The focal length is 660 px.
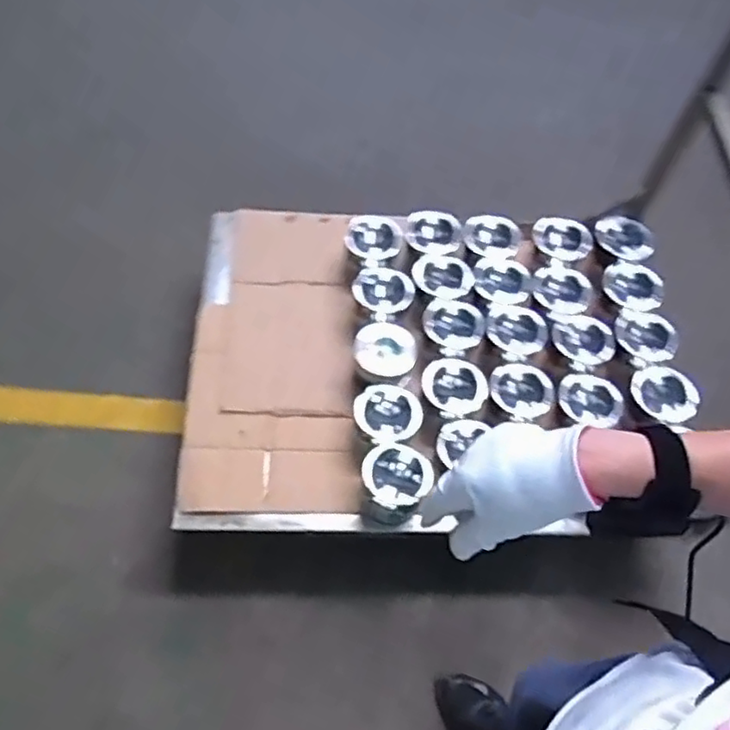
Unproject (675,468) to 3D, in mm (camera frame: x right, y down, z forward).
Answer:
(214, 72, 452)

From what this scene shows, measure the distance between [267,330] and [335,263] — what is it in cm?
20.5

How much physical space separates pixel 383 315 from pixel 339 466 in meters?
0.313

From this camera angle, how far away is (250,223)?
1441 mm

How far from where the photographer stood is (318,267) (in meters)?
1.407

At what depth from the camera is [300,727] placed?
48.48 inches

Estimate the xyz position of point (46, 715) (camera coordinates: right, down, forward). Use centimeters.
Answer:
(-58.9, 65.0, 121.4)

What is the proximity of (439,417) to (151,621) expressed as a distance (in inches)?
26.78

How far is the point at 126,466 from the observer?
1311 millimetres

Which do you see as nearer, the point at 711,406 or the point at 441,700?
the point at 441,700

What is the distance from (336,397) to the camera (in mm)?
1255

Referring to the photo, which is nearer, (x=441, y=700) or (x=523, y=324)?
(x=441, y=700)

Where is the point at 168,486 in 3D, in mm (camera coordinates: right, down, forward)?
(-391, 242, 1303)

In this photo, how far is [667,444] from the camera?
46.0cm

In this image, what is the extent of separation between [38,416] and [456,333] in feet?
2.948

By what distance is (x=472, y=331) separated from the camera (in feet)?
4.308

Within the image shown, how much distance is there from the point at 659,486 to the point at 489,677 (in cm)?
87.3

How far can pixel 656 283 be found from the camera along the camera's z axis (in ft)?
4.399

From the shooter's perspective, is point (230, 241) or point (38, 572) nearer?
point (38, 572)

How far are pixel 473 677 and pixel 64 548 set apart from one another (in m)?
0.798

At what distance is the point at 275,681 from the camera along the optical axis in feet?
4.114
